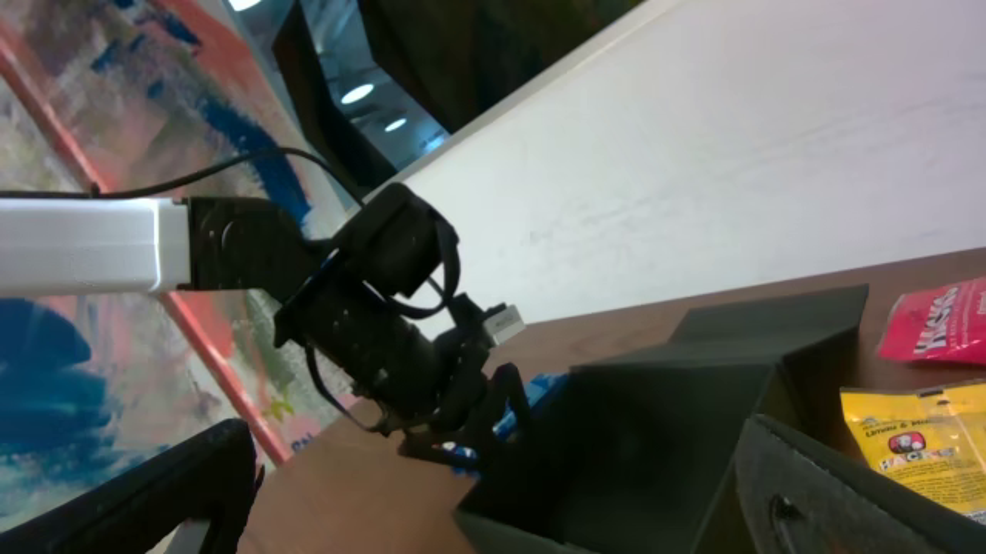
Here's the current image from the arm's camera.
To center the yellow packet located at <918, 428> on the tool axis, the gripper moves 25 centimeters to the right and 13 centimeters down.
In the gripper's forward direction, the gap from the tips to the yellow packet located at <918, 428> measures 16 centimeters.
